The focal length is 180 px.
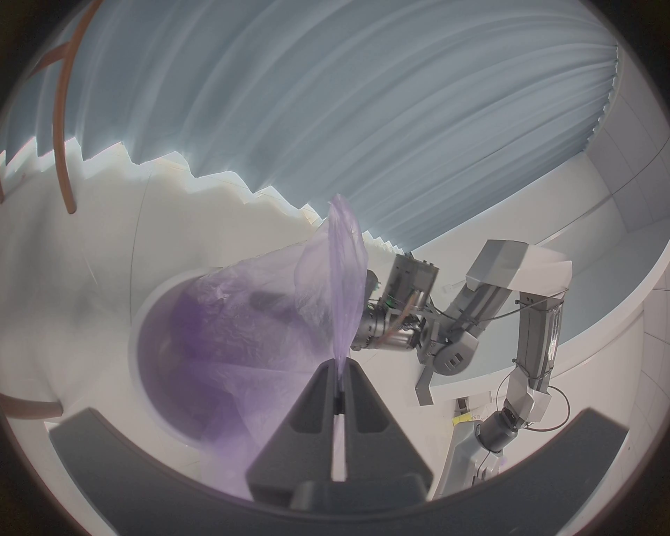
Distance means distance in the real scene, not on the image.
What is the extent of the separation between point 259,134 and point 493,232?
2.201 metres

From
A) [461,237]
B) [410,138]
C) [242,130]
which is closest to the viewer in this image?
[242,130]

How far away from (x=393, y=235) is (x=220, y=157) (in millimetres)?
1353

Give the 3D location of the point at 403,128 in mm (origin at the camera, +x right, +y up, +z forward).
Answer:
(256, 522, 542)

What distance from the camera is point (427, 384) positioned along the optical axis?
964 mm

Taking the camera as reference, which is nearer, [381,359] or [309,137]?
[309,137]

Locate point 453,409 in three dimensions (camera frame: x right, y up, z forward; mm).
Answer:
(1258, -1492, 1390)

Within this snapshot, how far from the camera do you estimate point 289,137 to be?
48.1 cm

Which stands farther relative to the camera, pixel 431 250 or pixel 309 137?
pixel 431 250

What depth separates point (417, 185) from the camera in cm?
93.5

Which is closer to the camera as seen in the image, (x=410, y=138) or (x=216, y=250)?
(x=216, y=250)

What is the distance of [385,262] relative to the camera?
144.9 cm

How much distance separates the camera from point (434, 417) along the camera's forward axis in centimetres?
103.2

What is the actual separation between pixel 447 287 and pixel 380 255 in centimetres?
103.6

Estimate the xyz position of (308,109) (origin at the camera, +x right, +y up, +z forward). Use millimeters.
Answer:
(-79, 469, 422)

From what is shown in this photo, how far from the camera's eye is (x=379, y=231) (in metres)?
1.321

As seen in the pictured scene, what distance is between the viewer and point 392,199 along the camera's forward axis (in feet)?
3.323

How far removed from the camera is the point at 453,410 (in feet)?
4.474

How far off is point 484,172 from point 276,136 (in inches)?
50.08

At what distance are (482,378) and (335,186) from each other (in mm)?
1312

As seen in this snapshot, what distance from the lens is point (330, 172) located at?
665 millimetres

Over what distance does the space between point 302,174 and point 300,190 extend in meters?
0.073

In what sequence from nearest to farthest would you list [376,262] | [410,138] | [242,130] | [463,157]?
[242,130] < [410,138] < [463,157] < [376,262]
